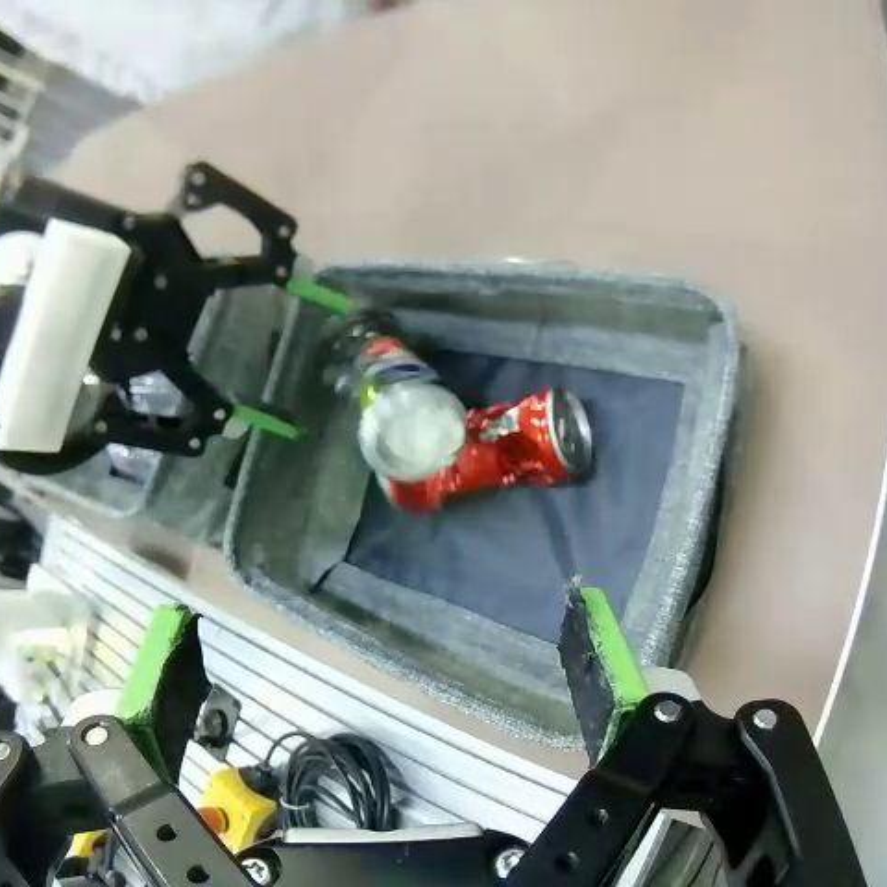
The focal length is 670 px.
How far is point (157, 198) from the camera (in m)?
0.785
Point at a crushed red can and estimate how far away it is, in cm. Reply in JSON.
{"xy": [534, 442], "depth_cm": 35.1}
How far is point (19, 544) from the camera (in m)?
2.558
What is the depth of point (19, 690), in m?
0.938
